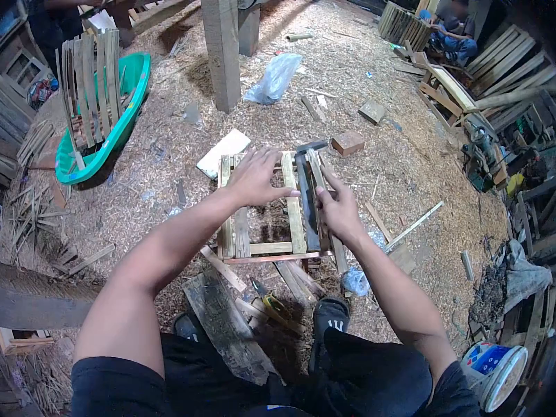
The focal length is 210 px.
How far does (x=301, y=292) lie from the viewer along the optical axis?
1.967ft

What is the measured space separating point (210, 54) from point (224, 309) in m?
0.734

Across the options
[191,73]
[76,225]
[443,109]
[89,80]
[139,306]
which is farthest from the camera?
[443,109]

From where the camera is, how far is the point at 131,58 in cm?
62.8

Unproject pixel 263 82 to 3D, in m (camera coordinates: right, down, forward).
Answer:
(-0.049, -0.471, 0.696)

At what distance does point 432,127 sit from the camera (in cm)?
92.5

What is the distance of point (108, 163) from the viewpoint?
606 mm

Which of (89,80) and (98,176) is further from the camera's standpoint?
(98,176)

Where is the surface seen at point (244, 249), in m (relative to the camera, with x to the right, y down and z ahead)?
(-0.065, 0.079, 0.407)

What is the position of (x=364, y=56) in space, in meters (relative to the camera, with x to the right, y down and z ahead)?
(0.614, -1.044, 1.102)

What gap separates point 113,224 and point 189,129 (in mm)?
450

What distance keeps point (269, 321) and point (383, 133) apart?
90.0cm

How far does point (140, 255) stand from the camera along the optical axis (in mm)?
229

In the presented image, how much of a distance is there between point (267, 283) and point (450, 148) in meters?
1.146

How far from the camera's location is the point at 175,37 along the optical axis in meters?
0.828

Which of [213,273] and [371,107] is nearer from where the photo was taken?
[213,273]

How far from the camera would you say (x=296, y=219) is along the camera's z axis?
43.7 centimetres

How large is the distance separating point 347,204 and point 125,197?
2.366ft

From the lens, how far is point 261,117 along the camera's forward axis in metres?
0.772

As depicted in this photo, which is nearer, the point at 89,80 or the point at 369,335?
the point at 89,80

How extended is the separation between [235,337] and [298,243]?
32.8 cm

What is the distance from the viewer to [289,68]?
686mm

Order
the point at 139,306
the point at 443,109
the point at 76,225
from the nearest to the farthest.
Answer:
the point at 139,306, the point at 76,225, the point at 443,109
